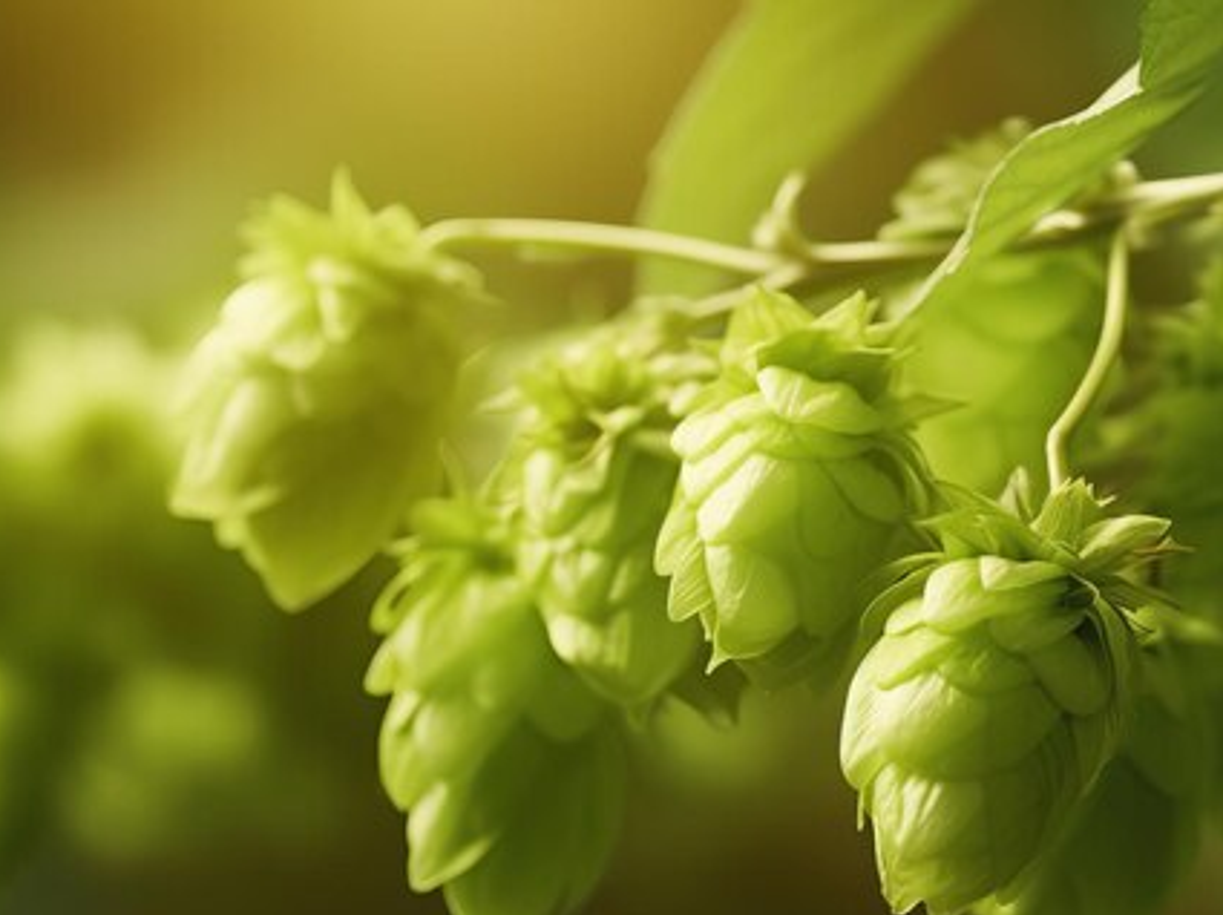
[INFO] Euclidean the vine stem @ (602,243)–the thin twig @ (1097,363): 0.05 m.
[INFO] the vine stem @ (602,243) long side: 0.03 m.
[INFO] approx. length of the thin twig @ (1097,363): 0.02 m.
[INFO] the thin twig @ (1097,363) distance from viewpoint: 0.27 m.
